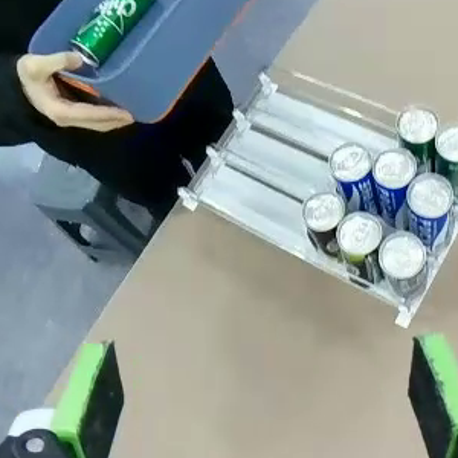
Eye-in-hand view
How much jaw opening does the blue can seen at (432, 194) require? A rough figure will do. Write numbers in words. five centimetres
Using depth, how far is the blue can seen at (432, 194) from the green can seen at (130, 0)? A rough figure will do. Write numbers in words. forty-four centimetres
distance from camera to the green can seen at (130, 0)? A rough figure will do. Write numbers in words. sixty-seven centimetres
